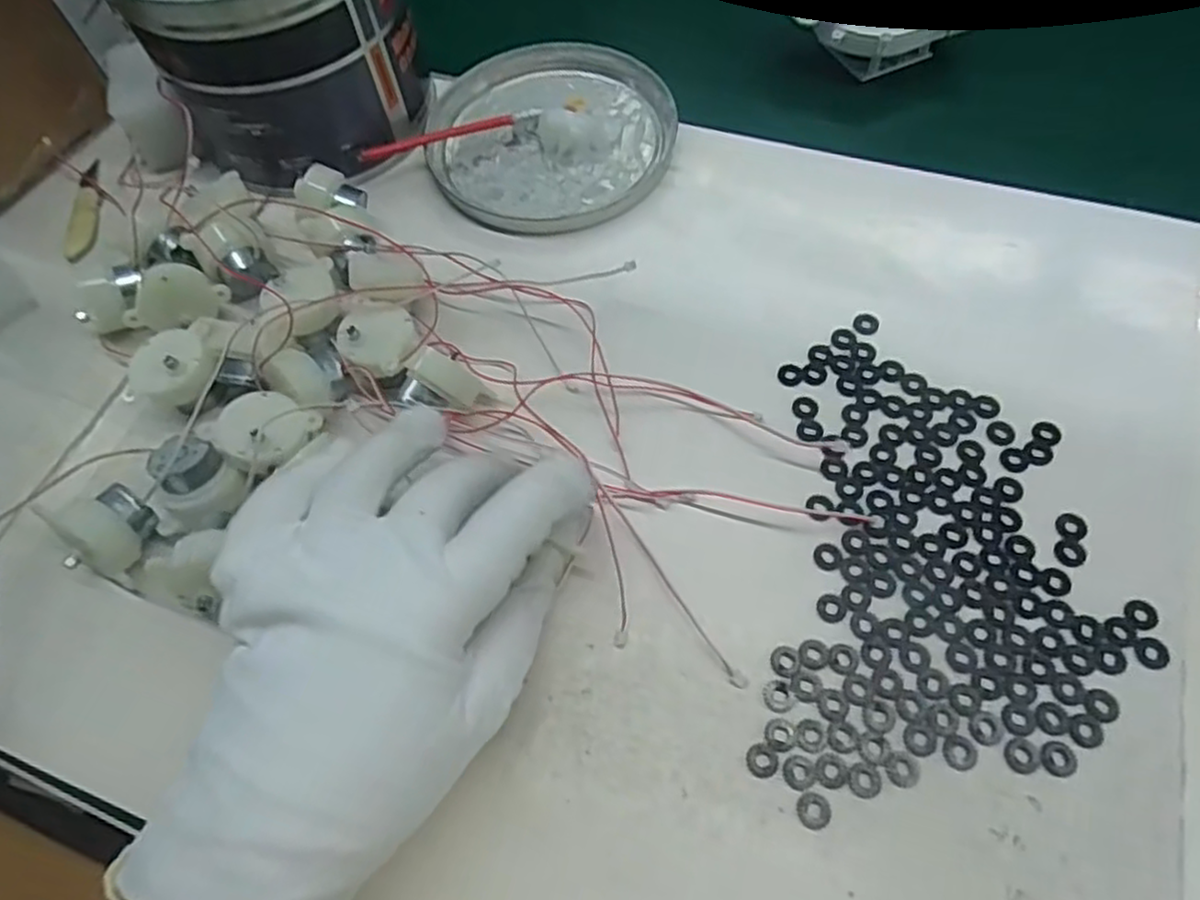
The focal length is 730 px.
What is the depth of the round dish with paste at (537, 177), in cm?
39.3
